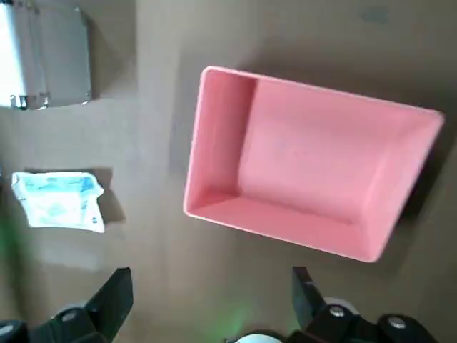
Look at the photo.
**what is distance of the pink box to the camera
No need to be exact. Tell me briefly.**
Somewhere near 50 centimeters.

**44 centimeters of clearance, enough for the pink box? Return a boolean.**
true

